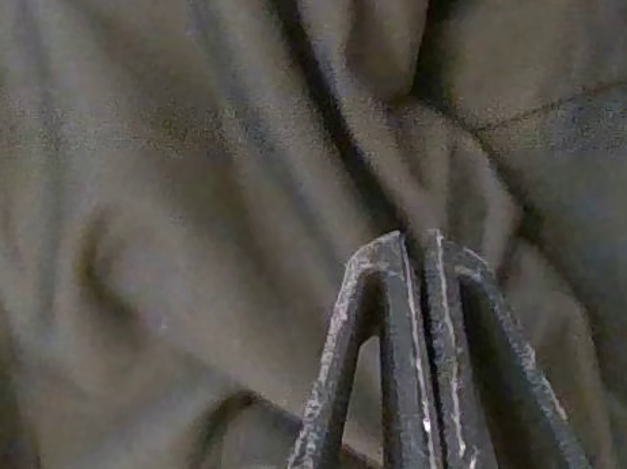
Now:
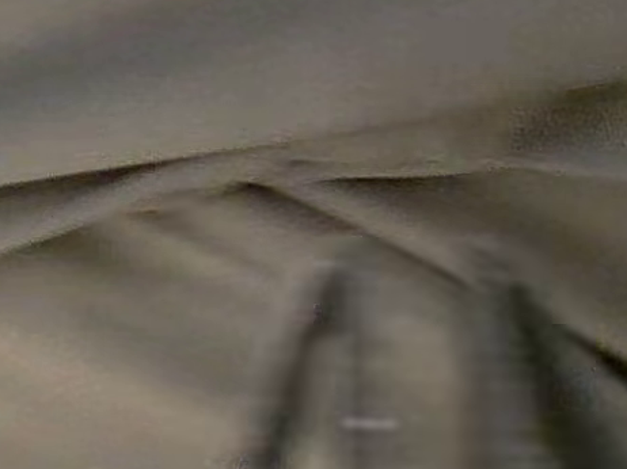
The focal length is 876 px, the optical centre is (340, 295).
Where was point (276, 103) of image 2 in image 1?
out of view
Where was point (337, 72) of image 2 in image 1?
out of view
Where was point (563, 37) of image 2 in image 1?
out of view
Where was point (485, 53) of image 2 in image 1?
out of view
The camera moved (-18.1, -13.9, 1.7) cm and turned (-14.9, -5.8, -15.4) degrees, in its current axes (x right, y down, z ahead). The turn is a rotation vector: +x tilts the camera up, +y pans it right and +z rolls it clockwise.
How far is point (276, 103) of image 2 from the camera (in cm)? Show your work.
In image 1: out of view, so can't triangulate
Estimated depth: about 13.6 cm
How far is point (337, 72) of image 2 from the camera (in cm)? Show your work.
In image 1: out of view, so can't triangulate
Estimated depth: about 13.3 cm
